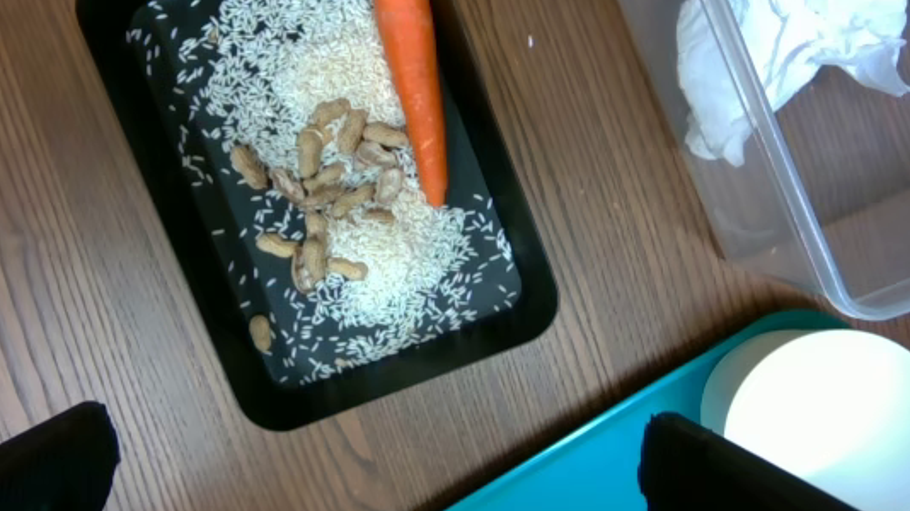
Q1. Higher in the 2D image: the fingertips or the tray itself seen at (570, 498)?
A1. the fingertips

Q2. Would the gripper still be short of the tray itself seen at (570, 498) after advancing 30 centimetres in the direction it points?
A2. no

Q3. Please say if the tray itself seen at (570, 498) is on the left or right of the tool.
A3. right

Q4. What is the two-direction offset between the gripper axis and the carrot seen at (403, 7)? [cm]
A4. right: 1.2, then up: 5.3

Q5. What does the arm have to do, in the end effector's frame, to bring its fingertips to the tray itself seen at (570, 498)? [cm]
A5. right: 12.1, then down: 23.1, then forward: 17.1

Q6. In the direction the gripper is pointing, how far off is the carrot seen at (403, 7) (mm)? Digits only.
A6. 250

